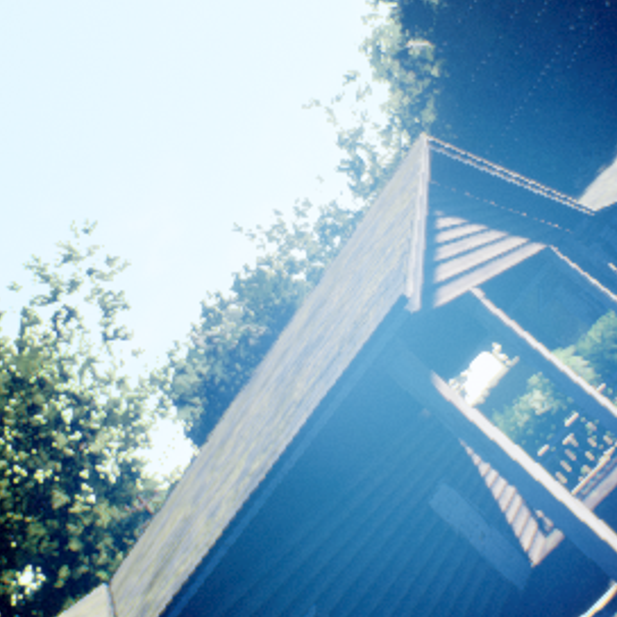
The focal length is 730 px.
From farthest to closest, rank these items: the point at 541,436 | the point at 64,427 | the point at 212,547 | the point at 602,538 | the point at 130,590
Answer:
the point at 64,427 → the point at 541,436 → the point at 130,590 → the point at 212,547 → the point at 602,538

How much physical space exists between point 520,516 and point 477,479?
1.09m

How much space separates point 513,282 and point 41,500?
123 ft

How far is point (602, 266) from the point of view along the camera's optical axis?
14.3m

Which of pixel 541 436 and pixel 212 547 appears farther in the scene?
pixel 541 436

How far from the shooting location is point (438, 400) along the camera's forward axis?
5.67m

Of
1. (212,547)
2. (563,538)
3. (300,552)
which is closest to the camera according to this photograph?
(212,547)

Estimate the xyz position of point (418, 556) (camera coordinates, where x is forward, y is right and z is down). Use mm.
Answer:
(12391, 1848, 4003)

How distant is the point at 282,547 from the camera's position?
10865 millimetres

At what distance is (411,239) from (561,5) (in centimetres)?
4589

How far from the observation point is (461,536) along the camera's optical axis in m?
13.5

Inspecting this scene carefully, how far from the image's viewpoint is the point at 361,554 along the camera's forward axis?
11679 millimetres

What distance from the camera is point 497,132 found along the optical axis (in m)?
47.9

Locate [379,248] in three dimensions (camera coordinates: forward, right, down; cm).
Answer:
(737, 75, -65)

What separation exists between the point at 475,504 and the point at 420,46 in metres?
56.1

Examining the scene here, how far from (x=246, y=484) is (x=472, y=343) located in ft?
30.0

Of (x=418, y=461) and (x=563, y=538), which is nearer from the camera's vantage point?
(x=563, y=538)

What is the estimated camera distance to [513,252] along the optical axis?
10.5 m

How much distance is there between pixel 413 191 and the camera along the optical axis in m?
7.53

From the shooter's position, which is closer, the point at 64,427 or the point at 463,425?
the point at 463,425

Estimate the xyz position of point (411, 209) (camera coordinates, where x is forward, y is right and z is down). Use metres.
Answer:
(6.90, 1.01, -0.98)

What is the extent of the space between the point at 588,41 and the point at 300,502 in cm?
4197

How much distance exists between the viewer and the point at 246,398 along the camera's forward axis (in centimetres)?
1130
